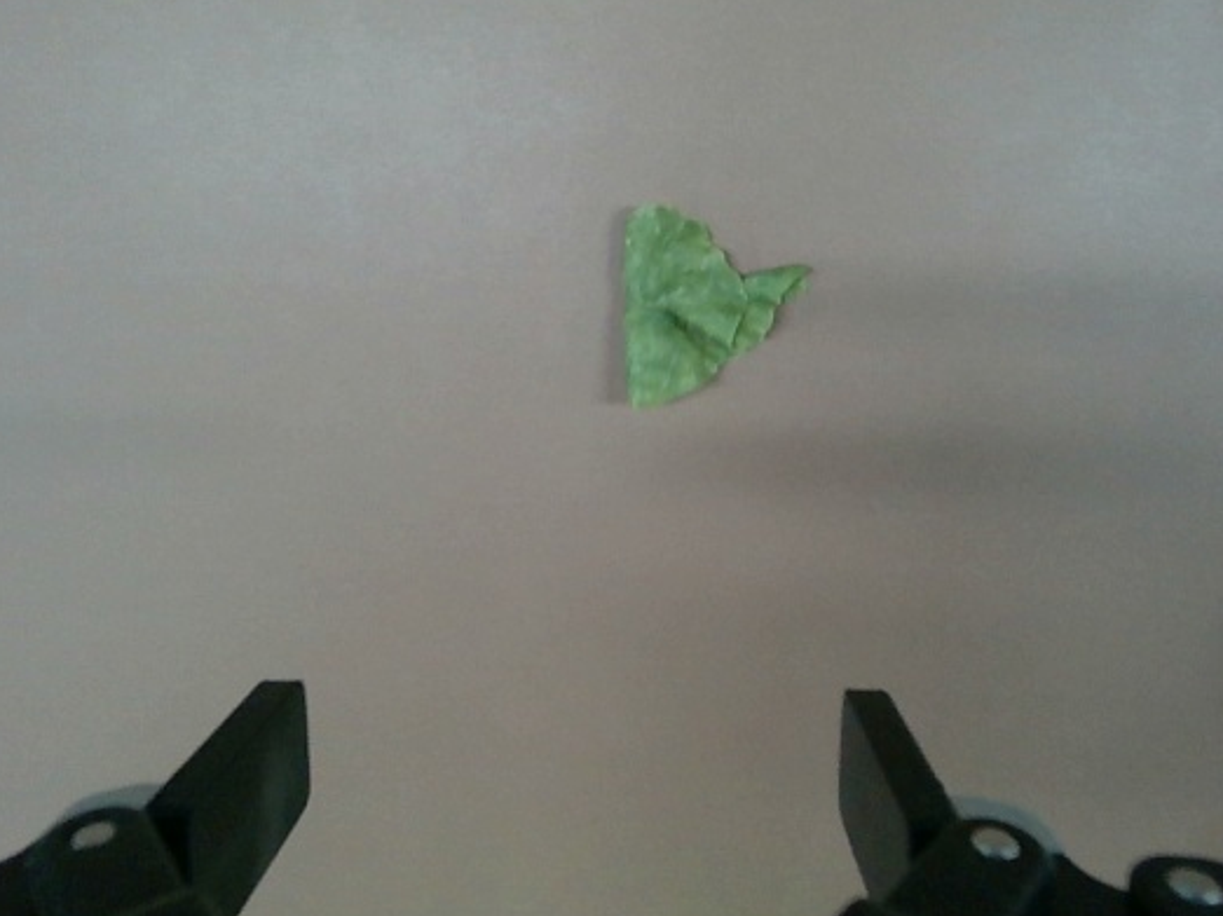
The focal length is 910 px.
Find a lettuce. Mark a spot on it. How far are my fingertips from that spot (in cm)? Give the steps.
Where the fingertips would meet: pixel (575, 732), depth ~ 16.4 cm
Lettuce: pixel (697, 303), depth ~ 51.3 cm
Ahead = object depth - fingertip depth = 51.3 - 16.4 = 34.9 cm
Right of the fingertips ~ 4.6 cm
Down from the fingertips ~ -11.1 cm
Distance = sqrt(ahead**2 + right**2 + down**2) = sqrt(34.9**2 + 4.6**2 + (-11.1)**2) = 36.9 cm
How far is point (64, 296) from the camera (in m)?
0.535
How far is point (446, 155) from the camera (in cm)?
51.4
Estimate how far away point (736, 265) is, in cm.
52.4
